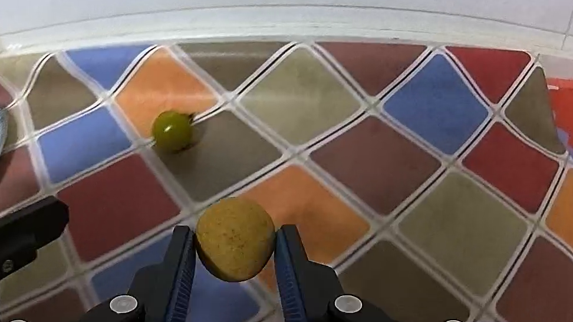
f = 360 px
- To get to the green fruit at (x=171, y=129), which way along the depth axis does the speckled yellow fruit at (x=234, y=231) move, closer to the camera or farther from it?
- Farther.
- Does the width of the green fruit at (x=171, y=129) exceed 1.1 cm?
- Yes.
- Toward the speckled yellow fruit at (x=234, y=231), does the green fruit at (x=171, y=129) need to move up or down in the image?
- Down.
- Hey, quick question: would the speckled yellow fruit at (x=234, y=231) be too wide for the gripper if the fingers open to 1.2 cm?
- Yes.
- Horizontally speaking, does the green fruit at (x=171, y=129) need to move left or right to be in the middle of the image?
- Right.
